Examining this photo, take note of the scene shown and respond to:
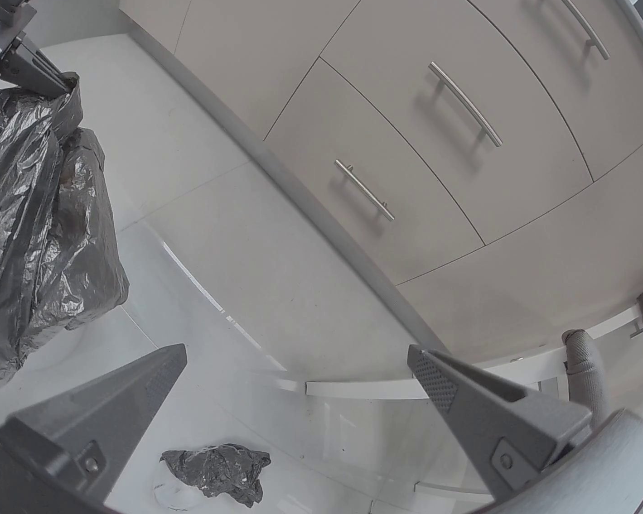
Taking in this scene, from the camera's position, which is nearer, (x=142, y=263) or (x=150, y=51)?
(x=142, y=263)

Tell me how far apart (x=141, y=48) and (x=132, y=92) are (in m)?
0.302

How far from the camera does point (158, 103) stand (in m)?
0.453

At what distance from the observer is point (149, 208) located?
14.56 inches

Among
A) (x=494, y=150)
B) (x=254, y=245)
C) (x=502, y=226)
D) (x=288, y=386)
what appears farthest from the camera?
(x=254, y=245)

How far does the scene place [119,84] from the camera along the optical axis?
38.7cm

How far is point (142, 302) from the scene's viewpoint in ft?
1.037

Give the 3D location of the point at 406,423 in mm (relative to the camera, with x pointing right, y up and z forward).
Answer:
(240, -456, 565)

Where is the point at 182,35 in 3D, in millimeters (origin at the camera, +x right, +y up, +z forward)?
(-329, 544, 359)

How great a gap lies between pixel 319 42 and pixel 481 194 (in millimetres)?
373

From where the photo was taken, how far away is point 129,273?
316 mm

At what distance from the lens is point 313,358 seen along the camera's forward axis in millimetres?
478

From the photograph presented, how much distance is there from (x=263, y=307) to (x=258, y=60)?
497mm

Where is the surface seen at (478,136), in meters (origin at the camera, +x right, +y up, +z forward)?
(0.246, 0.176, 0.298)

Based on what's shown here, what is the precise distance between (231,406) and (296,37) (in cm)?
65.0

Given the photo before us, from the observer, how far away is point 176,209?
1.335 ft

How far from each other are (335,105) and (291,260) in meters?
0.339

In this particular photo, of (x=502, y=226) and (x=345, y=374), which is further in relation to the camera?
(x=345, y=374)

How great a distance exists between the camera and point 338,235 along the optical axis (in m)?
0.607

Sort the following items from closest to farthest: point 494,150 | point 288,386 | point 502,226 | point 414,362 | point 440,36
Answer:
point 414,362 < point 440,36 < point 494,150 < point 502,226 < point 288,386

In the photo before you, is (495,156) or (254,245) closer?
(495,156)

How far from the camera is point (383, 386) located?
31.5 centimetres

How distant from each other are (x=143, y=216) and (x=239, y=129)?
33.7 centimetres
